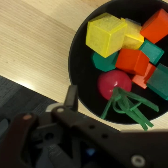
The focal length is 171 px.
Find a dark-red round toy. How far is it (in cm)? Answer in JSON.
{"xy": [111, 83], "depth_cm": 25.5}
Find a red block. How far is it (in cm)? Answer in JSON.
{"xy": [132, 61], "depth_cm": 22.8}
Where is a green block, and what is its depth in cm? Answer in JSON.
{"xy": [165, 80], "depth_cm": 23.7}
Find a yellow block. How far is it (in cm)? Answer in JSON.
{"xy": [105, 34], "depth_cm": 20.2}
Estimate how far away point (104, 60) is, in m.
0.25
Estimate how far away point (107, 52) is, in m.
0.21
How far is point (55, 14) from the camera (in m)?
0.28
